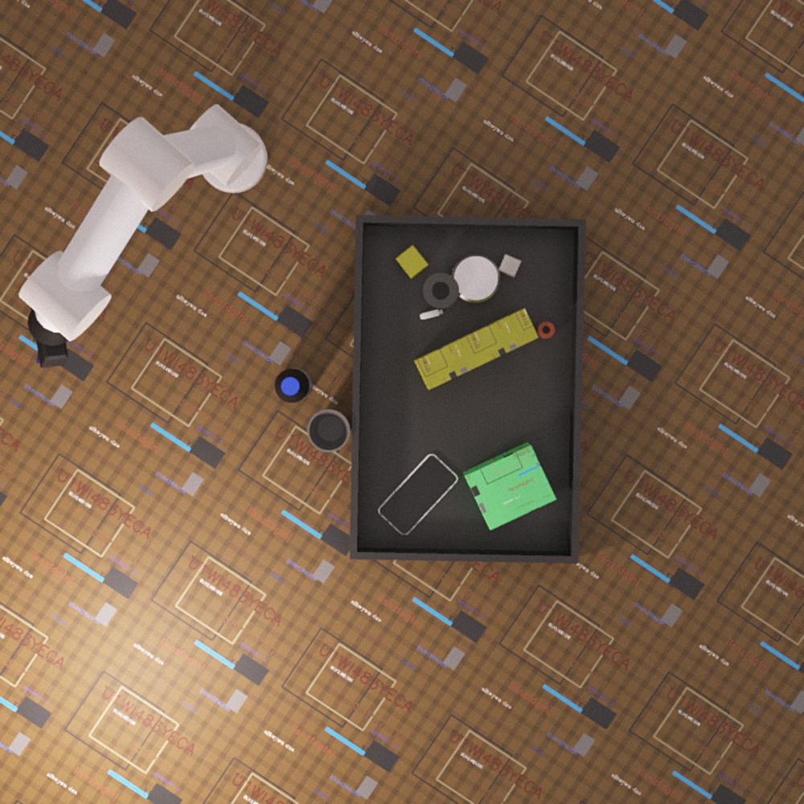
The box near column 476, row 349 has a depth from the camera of 2.76 m.
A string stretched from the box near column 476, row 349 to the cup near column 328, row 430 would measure 0.34 m.
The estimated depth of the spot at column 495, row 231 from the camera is 2.92 m.
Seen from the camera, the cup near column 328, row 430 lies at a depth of 2.93 m.
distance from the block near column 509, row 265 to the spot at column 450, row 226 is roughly 0.13 m
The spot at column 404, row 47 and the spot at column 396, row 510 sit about 0.82 m from each other.
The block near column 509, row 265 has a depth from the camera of 2.89 m.
